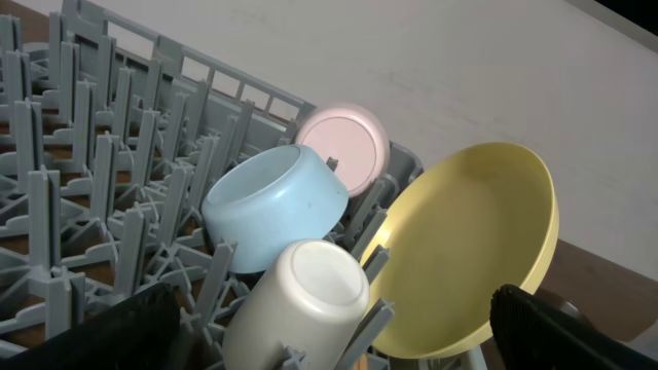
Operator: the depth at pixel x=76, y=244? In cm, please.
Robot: The camera is 24.1 cm from pixel x=76, y=244.
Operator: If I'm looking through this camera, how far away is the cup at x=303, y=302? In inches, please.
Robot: Somewhere near 6.5 in.
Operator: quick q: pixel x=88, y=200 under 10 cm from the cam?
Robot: nope
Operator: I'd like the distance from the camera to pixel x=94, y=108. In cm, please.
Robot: Roughly 27.8 cm from the viewpoint.
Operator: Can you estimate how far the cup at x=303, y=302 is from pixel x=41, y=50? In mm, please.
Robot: About 464 mm apart.
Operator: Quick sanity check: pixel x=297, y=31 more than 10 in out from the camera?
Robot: yep
